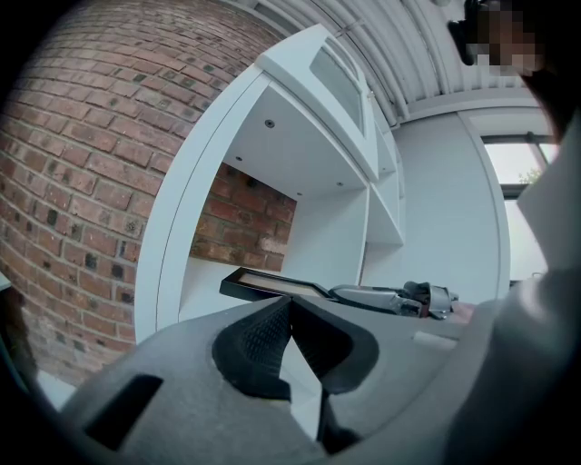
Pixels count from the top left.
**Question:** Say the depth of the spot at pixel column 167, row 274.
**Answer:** Around 6.9 cm.

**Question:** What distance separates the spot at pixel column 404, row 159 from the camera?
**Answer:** Around 102.0 cm.

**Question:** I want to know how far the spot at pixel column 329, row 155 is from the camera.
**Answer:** Around 20.8 cm.

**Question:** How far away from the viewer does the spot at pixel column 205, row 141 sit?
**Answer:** Around 8.1 cm.

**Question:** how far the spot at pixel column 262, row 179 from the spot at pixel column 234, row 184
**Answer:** Around 10.5 cm.

